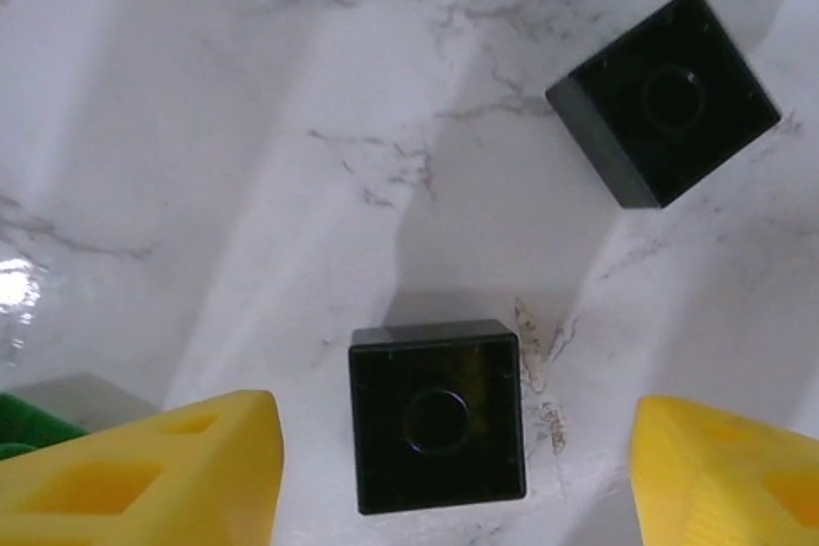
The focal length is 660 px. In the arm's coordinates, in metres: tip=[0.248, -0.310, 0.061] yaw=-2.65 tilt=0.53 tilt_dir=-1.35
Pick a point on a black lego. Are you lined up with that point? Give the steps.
Black lego: pixel (435, 415)
Where the gripper would land: (434, 380)
Gap right in the image ≈ 0.000 m
Gap up in the image ≈ -0.007 m
Image right, in the arm's axes = (cos(yaw), sin(yaw)) = (cos(-2.65), sin(-2.65)) = (-0.882, -0.472)
Image up, in the arm's axes = (-sin(yaw), cos(yaw)) = (0.472, -0.882)
Move = gap right · image right + gap up · image up = 0.000 · (-0.882, -0.472) + (-0.007) · (0.472, -0.882) = (-0.003, 0.006) m
Goal = tip + move = (0.248, -0.310) + (-0.003, 0.006) = (0.245, -0.304) m
Distance to move = √((-0.003)² + 0.006²) = 0.007 m
Lined up (within 0.02 m)? 0.007 < 0.02, so yes
